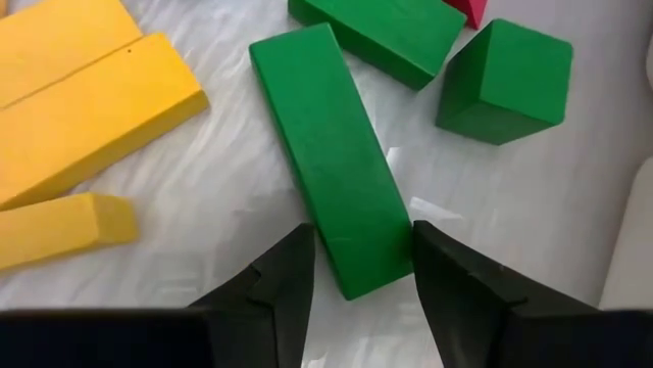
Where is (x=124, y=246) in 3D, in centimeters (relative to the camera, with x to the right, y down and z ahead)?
(-6.5, 2.0, 10.6)

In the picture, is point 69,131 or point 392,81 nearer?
point 69,131

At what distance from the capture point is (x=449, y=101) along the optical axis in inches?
4.63

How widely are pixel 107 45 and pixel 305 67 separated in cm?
6.4

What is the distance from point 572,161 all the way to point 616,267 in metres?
0.041

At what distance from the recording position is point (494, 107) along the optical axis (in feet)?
0.336

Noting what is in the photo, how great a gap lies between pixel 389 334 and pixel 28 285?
0.114 metres

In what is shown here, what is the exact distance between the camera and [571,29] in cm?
12.6

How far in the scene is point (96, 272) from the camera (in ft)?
0.337

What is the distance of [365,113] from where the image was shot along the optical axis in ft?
0.362

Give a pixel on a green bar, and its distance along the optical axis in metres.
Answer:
(332, 174), 0.107 metres

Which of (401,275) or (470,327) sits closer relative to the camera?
(470,327)

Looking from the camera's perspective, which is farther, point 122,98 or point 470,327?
point 122,98

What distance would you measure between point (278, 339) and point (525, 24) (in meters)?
0.139

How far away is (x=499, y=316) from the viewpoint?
59mm

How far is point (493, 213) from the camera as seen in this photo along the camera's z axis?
11.6 cm

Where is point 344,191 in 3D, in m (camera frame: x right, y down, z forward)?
(0.006, 0.003, 0.107)

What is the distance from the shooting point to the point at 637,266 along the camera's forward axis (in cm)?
11.7
